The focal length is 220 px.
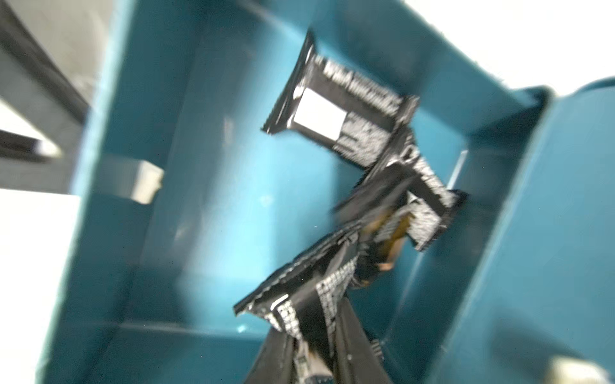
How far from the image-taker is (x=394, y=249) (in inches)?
5.69

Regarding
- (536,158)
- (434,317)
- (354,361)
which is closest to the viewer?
(354,361)

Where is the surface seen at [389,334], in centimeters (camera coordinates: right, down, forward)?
(6.9, 11.6, 18.5)

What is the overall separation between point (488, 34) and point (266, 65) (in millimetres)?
177

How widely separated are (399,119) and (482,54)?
10.2 cm

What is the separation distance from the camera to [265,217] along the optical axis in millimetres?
138

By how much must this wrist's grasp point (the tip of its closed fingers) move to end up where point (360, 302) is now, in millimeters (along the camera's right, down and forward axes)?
(41, 32, 76)

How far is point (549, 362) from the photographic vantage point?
72 millimetres

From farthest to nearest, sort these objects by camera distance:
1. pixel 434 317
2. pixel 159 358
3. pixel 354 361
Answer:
pixel 434 317 > pixel 159 358 > pixel 354 361

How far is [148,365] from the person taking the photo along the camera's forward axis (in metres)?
0.111

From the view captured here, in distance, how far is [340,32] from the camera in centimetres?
11.0

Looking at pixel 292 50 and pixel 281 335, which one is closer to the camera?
pixel 281 335

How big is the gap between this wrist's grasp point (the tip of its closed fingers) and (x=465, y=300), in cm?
7.2

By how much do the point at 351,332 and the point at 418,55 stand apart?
0.117 m

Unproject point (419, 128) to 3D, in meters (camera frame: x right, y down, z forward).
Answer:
(0.081, -0.042, 0.157)

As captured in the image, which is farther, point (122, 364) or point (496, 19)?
point (496, 19)

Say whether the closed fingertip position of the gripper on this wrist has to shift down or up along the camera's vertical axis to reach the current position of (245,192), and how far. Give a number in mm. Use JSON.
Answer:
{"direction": "up", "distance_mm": 50}

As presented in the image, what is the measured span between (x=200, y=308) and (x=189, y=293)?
1.3 centimetres

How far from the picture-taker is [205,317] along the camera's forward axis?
0.138m

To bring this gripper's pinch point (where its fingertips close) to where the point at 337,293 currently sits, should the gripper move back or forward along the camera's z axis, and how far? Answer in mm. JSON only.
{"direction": "back", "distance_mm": 19}

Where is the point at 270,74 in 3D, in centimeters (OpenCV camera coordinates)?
(-2.2, -6.1, 12.1)

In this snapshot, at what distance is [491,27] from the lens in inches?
6.52

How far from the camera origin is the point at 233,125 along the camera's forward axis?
4.73 inches

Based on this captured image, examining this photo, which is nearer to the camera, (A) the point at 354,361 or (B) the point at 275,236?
(A) the point at 354,361

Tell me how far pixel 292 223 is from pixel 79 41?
0.131m

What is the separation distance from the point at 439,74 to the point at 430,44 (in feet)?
0.071

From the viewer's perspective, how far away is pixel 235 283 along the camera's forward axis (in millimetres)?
140
